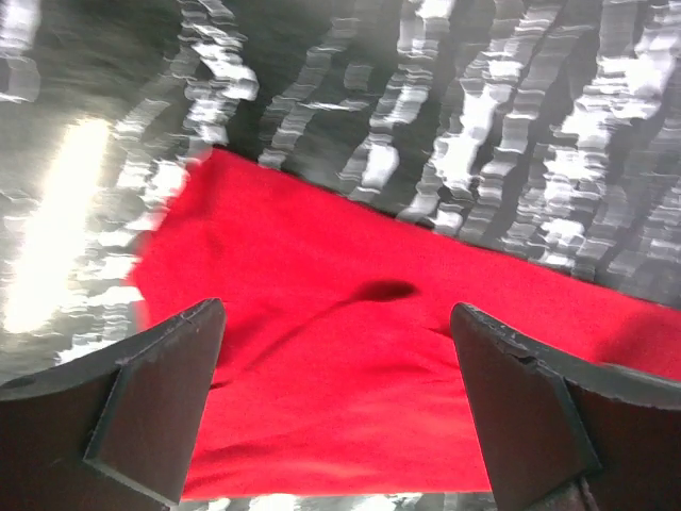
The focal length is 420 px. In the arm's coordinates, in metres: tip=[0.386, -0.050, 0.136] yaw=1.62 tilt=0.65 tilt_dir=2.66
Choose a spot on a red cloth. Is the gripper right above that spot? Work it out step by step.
Red cloth: pixel (336, 398)
Where the gripper would land: (271, 236)
Offset right in the image: about 0.044 m
Offset up in the image: about -0.128 m
Image right, in the arm's axes = (cos(yaw), sin(yaw)) = (cos(1.62), sin(1.62)) = (-0.049, 0.999)
Image up, in the arm's axes = (-sin(yaw), cos(yaw)) = (-0.999, -0.049)
Move = offset right * image right + offset up * image up = 0.044 * (-0.049, 0.999) + (-0.128) * (-0.999, -0.049) = (0.126, 0.050) m
Goal = tip + move = (0.386, -0.050) + (0.126, 0.050) = (0.512, 0.000) m
Length of the move = sqrt(0.126^2 + 0.050^2) = 0.136 m
Lined up (within 0.02 m)? 0.136 >= 0.02, so no
